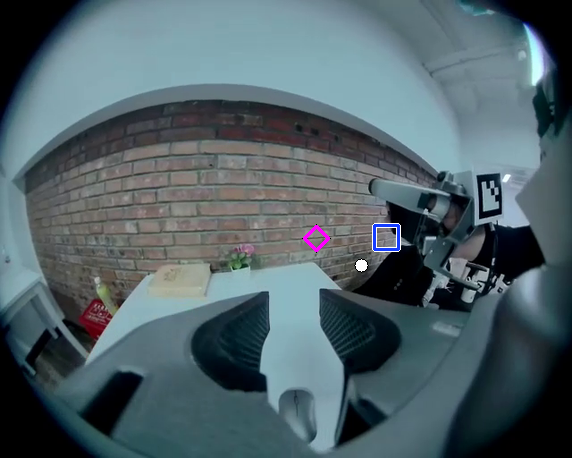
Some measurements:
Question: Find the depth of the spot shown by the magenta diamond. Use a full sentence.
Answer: The spot shown by the magenta diamond has a depth from the camera of 26 inches.

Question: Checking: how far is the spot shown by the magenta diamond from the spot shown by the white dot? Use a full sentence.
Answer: The real-world distance between the spot shown by the magenta diamond and the spot shown by the white dot is approximately 18 inches.

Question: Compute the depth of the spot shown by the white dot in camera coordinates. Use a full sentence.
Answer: From where the picture was taken, the spot shown by the white dot is about 33 inches away.

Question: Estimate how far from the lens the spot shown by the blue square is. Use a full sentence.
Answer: In this image, the depth of the spot shown by the blue square is roughly 34 inches.

